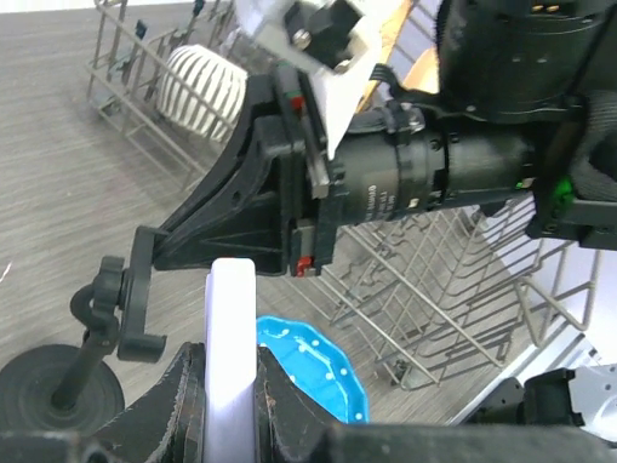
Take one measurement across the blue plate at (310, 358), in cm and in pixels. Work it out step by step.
Real size ≈ 15.1 cm
Opposite edges: (267, 317), (368, 417)
Size in pixels = √((368 − 267)² + (417 − 317)²) = 142 px
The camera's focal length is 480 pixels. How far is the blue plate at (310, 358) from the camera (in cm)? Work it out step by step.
Depth = focal length × real size / size in pixels = 480 × 15.1 / 142 = 51.0 cm
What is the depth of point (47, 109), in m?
0.54
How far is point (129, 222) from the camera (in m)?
0.52
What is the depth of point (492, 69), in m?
0.19
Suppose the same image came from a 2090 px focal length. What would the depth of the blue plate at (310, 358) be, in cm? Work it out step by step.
Depth = focal length × real size / size in pixels = 2090 × 15.1 / 142 = 222.2 cm
